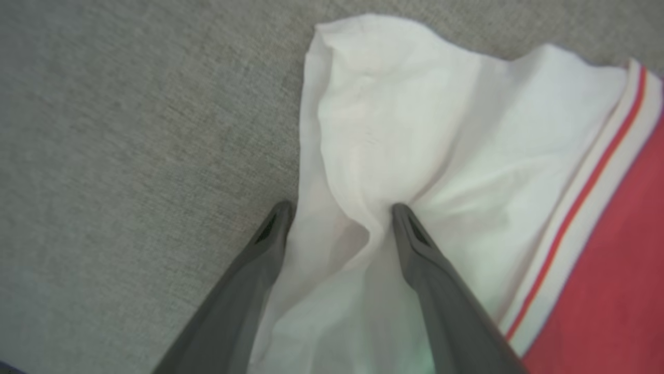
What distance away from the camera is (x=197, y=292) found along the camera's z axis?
114 mm

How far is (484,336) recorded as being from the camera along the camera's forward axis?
2.22 inches

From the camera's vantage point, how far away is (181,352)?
5.3cm

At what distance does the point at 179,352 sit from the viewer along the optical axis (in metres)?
0.053

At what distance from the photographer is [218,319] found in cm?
6.2

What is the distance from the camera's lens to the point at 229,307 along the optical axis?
6.5 cm

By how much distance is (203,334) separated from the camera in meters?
0.057

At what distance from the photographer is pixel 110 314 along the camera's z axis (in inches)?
4.44

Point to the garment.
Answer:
(415,129)
